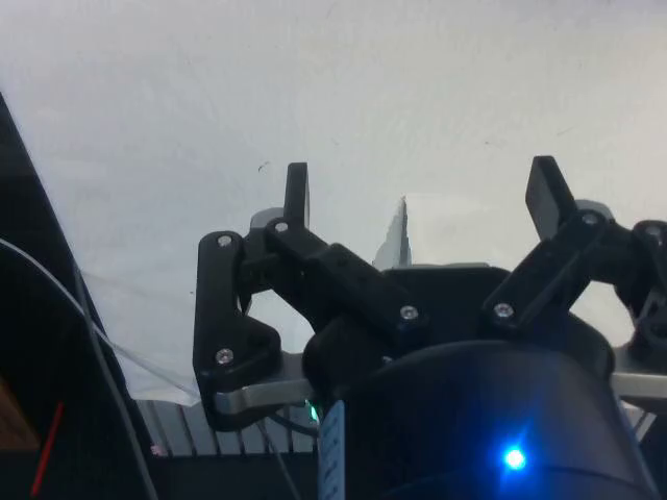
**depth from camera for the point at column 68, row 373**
125.7cm

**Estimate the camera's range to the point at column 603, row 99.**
59.6cm

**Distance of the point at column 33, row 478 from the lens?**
117.4cm

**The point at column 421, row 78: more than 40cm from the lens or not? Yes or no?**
yes

